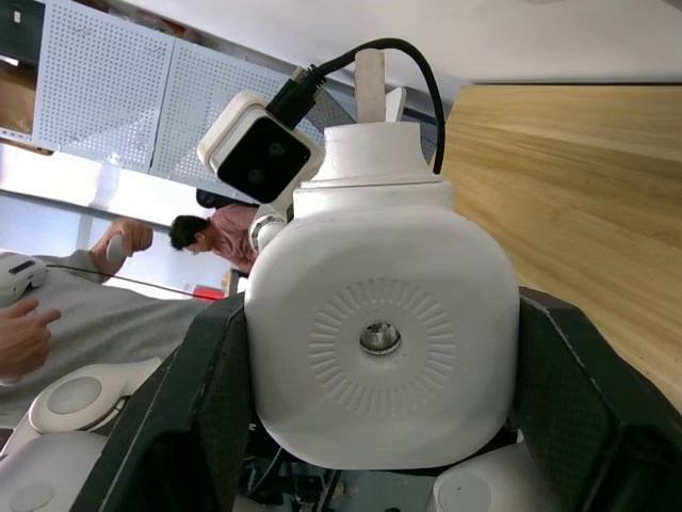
Would you say pixel [671, 185] or pixel [378, 413] is farther from the camera? Answer: Pixel [671, 185]
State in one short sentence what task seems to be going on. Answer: No clear manipulation task is visible; a person in grey seems to be holding white handheld devices near the robot equipment, perhaps to control or set it up.
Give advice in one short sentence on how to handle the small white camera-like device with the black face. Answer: Hold it by its white casing, keep off the black face, and avoid pulling on the black cable plugged into it.
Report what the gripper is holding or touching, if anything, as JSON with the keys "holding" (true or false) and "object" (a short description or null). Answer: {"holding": false, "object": null}
